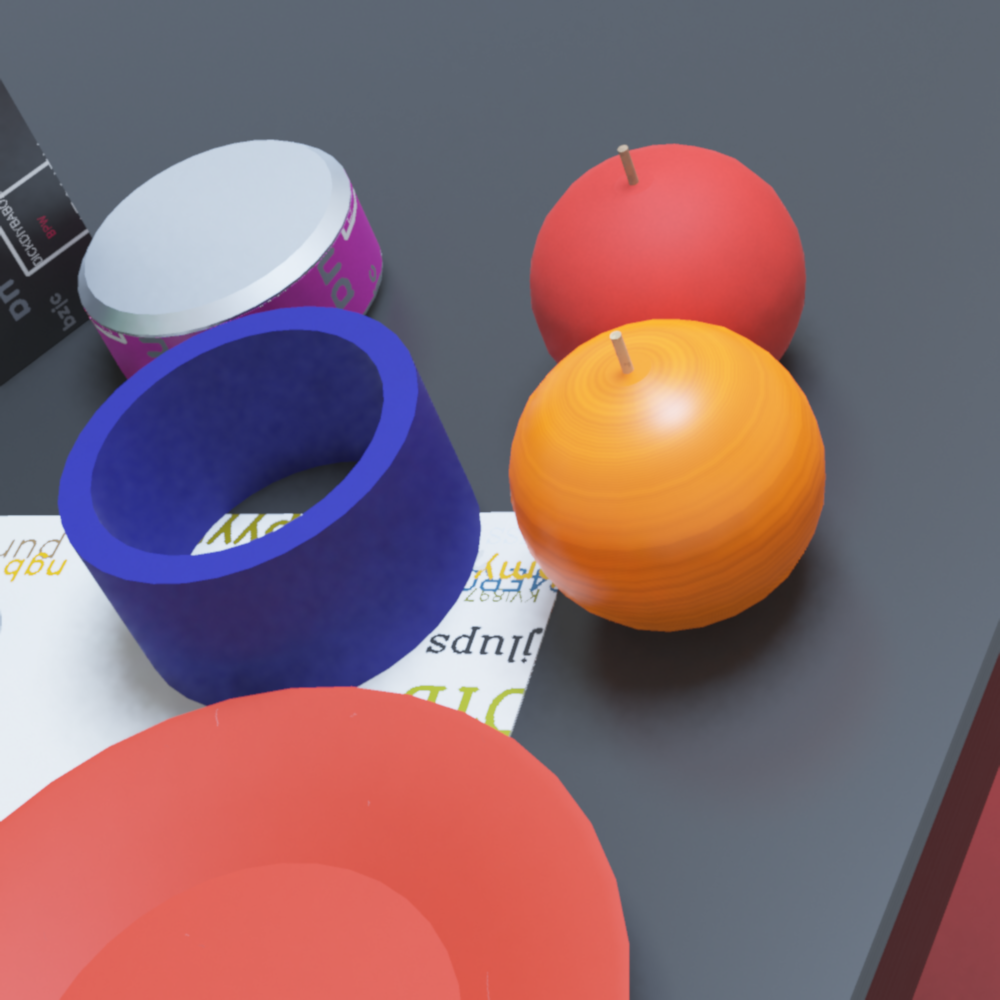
Is the can at column 227, row 248 farther from the camera than the spot at pixel column 569, row 431, or is it the other way around?
Answer: the can at column 227, row 248
What is the Euclidean distance between the spot at pixel column 569, row 431 and the can at column 227, row 248?
Answer: 0.176 m
From the viewpoint of this shot, is the spot at pixel column 449, row 575 under 1 m away?
Answer: yes
please estimate depth for the spot at pixel column 322, row 706
Answer: 0.457 m
Quick check: how far is the spot at pixel column 410, row 710 from the spot at pixel column 887, row 480?
Answer: 0.126 m
Estimate the distance that separates the spot at pixel column 449, row 575 and the spot at pixel column 348, row 491.
Answer: 0.042 m
